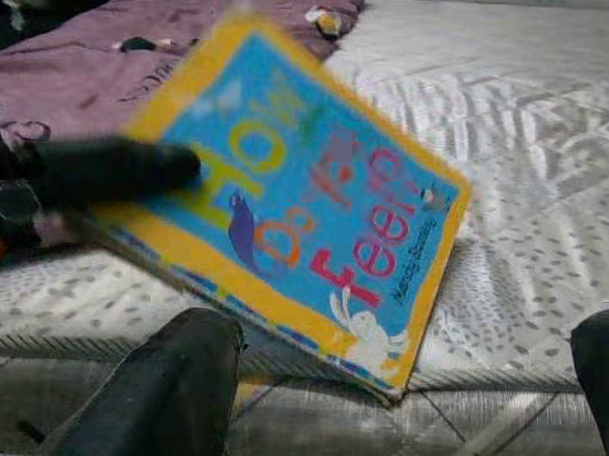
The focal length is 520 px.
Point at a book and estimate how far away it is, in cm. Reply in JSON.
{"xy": [317, 221], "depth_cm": 29.5}
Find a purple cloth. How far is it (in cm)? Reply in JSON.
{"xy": [62, 82], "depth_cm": 59.6}
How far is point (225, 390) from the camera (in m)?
0.092
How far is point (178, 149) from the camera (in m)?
0.252
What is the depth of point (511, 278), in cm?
35.0
